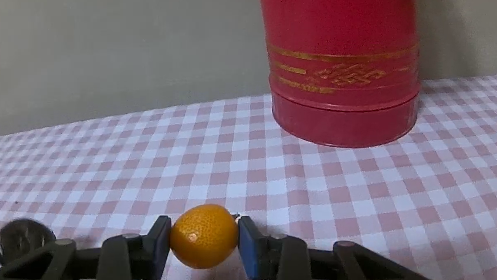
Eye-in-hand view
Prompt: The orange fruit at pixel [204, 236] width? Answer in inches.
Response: Approximately 1.2 inches.

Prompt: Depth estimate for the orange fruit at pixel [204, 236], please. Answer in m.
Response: Looks like 0.123 meters.

